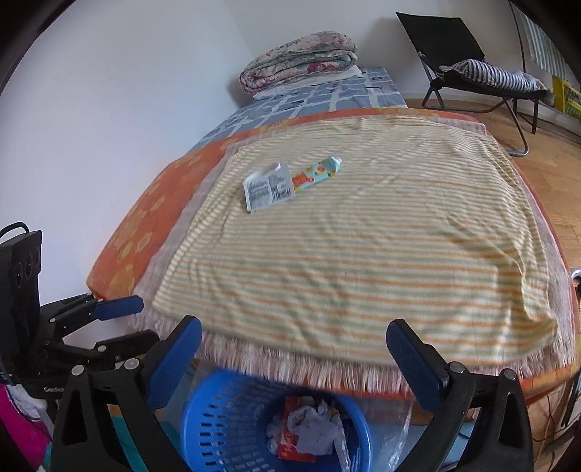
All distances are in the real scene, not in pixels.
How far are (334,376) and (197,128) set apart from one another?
1.273 metres

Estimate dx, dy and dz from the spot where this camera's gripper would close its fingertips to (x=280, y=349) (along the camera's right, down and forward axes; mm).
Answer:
(-12, 55, 69)

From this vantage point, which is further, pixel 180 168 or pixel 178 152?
pixel 178 152

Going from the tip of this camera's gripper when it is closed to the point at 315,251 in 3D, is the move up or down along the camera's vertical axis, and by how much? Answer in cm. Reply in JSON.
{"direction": "up", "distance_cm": 3.9}

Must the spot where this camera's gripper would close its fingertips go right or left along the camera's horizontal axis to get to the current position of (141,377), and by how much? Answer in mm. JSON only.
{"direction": "left", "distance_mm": 55}

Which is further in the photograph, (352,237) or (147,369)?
(352,237)

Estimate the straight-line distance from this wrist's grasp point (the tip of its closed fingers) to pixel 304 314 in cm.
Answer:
8.4

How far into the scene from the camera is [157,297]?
0.288 m

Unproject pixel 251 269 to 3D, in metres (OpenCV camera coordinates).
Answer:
(-0.049, 0.020, 0.265)

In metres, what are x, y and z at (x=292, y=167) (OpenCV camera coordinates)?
(0.001, -0.148, 0.369)

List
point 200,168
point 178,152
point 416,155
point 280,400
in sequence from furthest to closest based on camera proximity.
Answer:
1. point 178,152
2. point 200,168
3. point 280,400
4. point 416,155

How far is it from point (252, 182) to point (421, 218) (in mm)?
258

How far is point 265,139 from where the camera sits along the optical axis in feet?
1.615

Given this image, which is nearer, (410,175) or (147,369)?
(147,369)

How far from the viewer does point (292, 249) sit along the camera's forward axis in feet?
0.859

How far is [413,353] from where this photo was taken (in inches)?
2.98

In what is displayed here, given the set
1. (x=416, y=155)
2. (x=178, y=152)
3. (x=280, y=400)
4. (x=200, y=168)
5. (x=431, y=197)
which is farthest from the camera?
(x=178, y=152)

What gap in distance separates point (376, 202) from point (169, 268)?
31.7 cm

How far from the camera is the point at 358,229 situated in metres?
0.248

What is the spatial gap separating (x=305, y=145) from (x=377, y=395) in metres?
0.428

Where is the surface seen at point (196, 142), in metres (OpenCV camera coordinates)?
(-0.514, -0.596, 1.018)

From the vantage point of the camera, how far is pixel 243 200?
35.3 cm

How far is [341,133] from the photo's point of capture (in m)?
0.404

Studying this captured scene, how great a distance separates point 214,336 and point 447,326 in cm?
23.7

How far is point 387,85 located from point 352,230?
868 mm

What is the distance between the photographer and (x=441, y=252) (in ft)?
0.639

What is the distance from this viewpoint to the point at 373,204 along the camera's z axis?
264 millimetres
